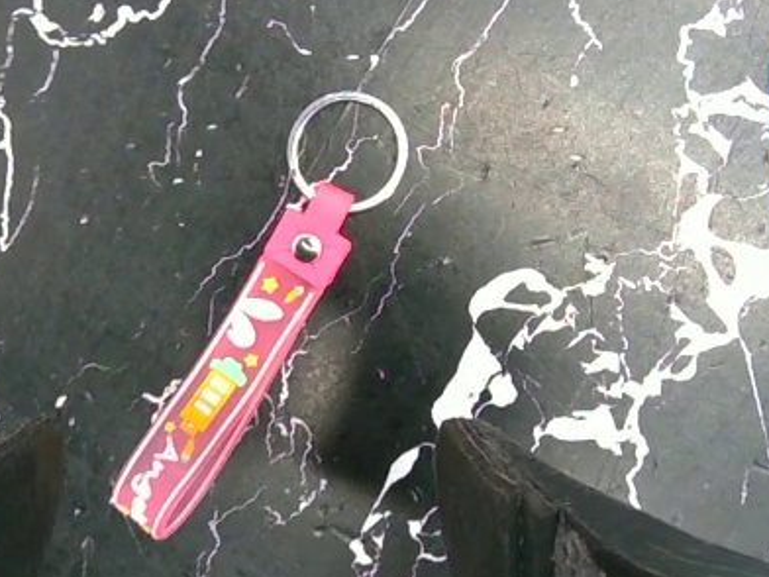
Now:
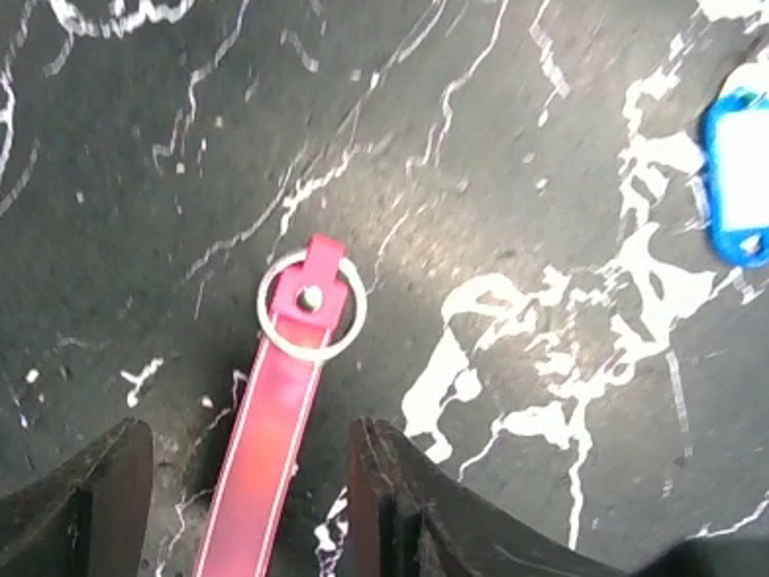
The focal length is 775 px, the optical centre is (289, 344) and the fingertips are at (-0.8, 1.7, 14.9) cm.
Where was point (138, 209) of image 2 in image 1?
[140, 226]
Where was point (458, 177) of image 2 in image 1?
[477, 159]
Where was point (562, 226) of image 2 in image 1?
[604, 204]
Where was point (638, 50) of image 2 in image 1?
out of view
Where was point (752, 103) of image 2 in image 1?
out of view
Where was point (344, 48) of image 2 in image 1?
[338, 26]
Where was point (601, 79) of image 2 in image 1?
[645, 22]
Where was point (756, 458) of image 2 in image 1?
out of view
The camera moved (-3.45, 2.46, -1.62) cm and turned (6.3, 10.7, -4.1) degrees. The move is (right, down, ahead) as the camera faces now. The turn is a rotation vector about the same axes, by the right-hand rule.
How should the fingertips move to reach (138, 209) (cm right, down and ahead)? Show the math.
Same point in image 1: (140, 226)
Lens distortion: small
Corrected for the turn = (140, 226) rotated by (-6.3, -10.7, 4.1) degrees = (-8, 292)
Shift in x = -8 − 138 = -146 px
Pixels from centre = -8 − 289 = -297 px
Depth = (focal length × move right − pixels from centre × move ahead) / shift = (775 × (-3.45) − (-297) × (-1.62)) / (-146) = (-2673.75 − 481.14) / (-146) = -3154.89 / (-146) = 21.6 cm
Right of the camera = (x − centre x) × depth / focal length = (138 − 289) × 21.6 / 775 = -4.2 cm
Down from the camera = (y − centre y) × depth / focal length = (209 − 344) × 21.6 / 775 = -3.8 cm
From the fingertips = (right, down, depth) − fingertips = (-4.2, -3.8, 21.6) − (-0.8, 1.7, 14.9) = (-3.4, -5.5, 6.7) cm
Would closing now pinch that exact spot? no
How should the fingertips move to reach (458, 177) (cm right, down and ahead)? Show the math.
Same point in image 1: (477, 159)
Lens distortion: small
Corrected for the turn = (477, 159) rotated by (-6.3, -10.7, 4.1) degrees = (336, 259)
Shift in x = 336 − 458 = -122 px
Pixels from centre = 336 − 289 = 47 px
Depth = (focal length × move right − pixels from centre × move ahead) / shift = (775 × (-3.45) − 47 × (-1.62)) / (-122) = (-2673.75 − (-76.14)) / (-122) = -2597.61 / (-122) = 21.3 cm
Right of the camera = (x − centre x) × depth / focal length = (458 − 289) × 21.3 / 775 = 4.6 cm
Down from the camera = (y − centre y) × depth / focal length = (177 − 344) × 21.3 / 775 = -4.6 cm
From the fingertips = (right, down, depth) − fingertips = (4.6, -4.6, 21.3) − (-0.8, 1.7, 14.9) = (5.4, -6.3, 6.4) cm
Would closing now pinch that exact spot? no
